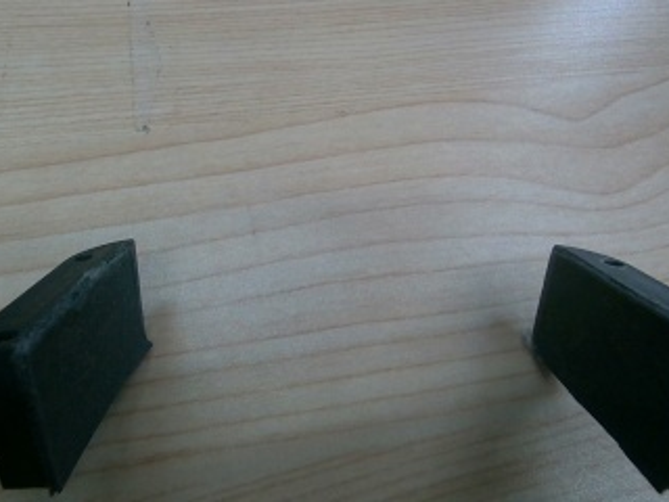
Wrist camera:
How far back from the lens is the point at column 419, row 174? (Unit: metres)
Close to 0.126 metres.
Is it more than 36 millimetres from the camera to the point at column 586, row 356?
Yes.
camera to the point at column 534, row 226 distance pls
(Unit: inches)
Depth: 4.8 inches.
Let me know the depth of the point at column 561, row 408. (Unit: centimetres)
10.1 centimetres.
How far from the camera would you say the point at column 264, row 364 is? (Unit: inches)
The depth is 3.9 inches.
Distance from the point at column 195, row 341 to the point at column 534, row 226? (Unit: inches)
About 3.5 inches, straight-line.
